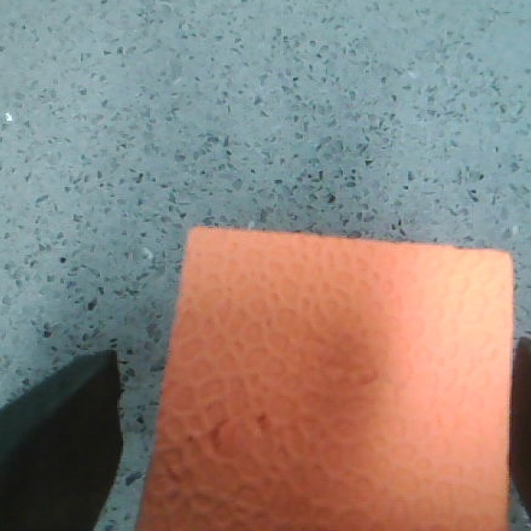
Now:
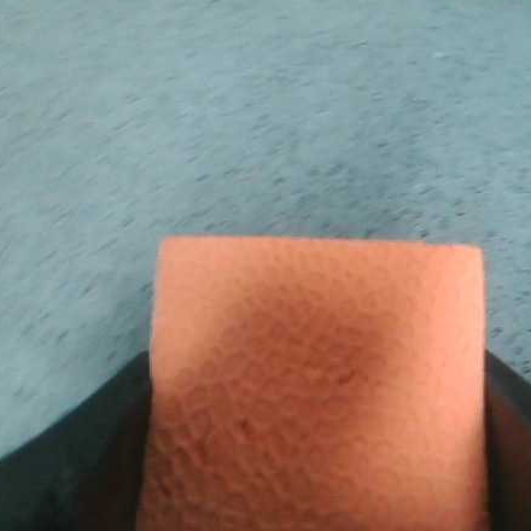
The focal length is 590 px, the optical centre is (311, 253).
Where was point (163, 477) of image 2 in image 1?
moved
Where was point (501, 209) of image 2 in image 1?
[416, 143]
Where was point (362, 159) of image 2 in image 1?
[236, 125]
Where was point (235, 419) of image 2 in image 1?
moved
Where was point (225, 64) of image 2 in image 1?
[42, 50]
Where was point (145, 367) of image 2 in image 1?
on the gripper
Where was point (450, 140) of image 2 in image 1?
[337, 75]
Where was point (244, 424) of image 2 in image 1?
moved
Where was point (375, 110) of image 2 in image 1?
[239, 61]
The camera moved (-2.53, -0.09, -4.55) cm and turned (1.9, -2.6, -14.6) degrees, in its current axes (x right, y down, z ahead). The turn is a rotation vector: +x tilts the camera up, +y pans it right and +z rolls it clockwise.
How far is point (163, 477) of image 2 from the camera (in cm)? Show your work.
In image 1: it moved, so can't triangulate
Estimated depth ≈ 9.5 cm
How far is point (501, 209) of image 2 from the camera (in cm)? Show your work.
In image 1: (416, 143)
Lens distortion: small
Corrected for the turn = (416, 143) rotated by (-1.9, 2.6, 14.6) degrees = (465, 195)
Disparity in x = 465 - 501 = -36 px
Pixels from centre = 465 - 311 = 154 px
Depth = (focal length × move right - pixels from centre × move ahead) / disparity = (590 × (-2.53) - 154 × (-4.55)) / (-36) = (-1492.7 - (-700.7)) / (-36) = -792 / (-36) = 22.0 cm
